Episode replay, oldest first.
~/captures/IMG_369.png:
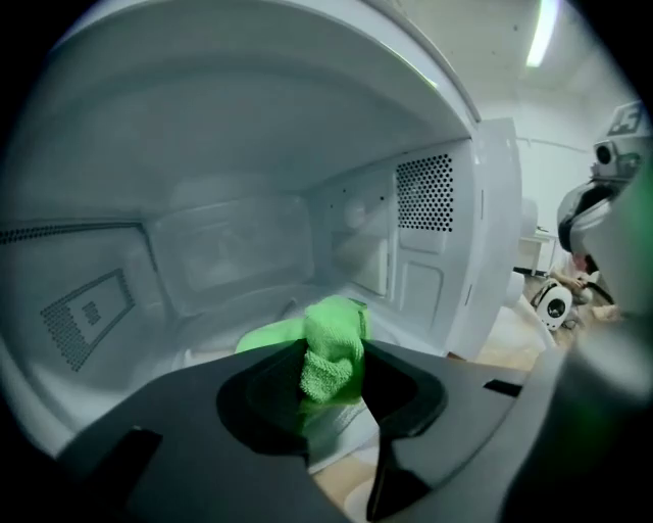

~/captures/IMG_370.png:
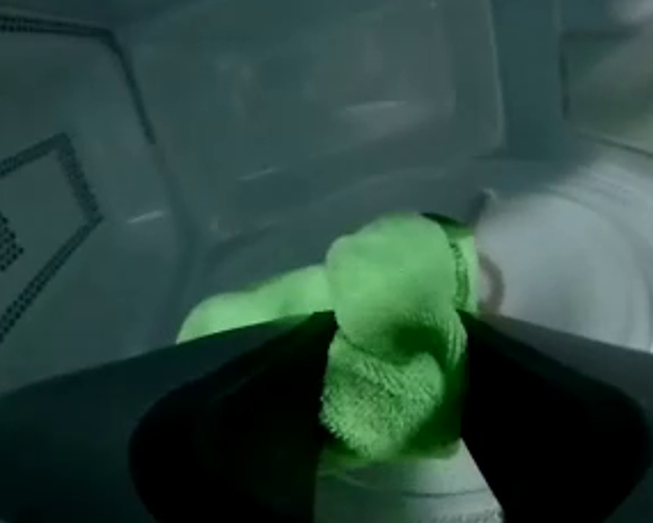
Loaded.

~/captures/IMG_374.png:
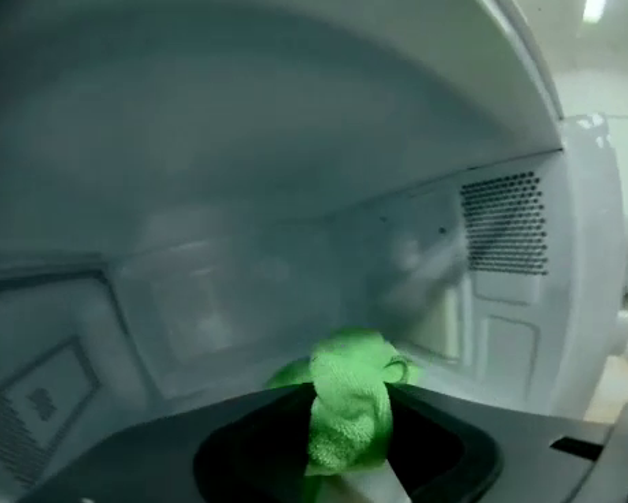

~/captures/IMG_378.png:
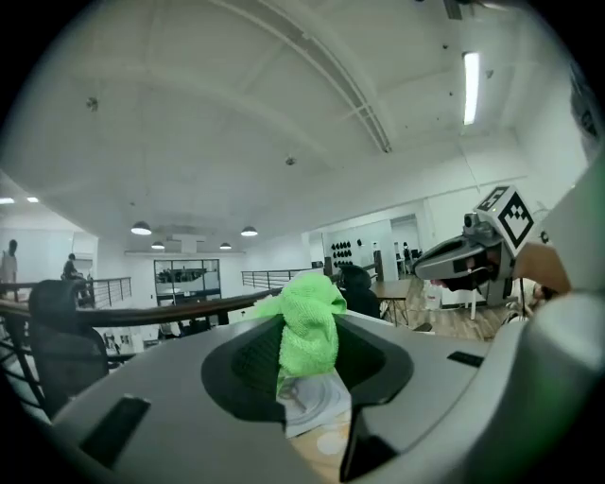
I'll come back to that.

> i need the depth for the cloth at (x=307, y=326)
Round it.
About 4 in.
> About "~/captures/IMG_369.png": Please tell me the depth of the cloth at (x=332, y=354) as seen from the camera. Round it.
Roughly 3 in from the viewpoint.
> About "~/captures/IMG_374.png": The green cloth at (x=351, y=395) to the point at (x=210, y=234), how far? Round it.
Around 9 in, point to point.
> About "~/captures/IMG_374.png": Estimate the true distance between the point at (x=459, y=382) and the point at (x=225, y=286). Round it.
approx 10 in
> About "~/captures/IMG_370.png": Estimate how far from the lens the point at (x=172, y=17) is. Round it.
Maybe 7 in.
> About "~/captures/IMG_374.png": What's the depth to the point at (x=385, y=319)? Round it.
8 in, roughly.
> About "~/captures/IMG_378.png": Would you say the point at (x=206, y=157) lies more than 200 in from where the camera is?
No
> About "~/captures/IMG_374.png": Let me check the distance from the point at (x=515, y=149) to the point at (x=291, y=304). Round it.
Best guess: 11 in.
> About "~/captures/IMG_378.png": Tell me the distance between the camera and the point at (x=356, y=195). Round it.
About 126 in.
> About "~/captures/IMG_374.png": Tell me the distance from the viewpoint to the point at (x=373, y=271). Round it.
Depth: 8 in.
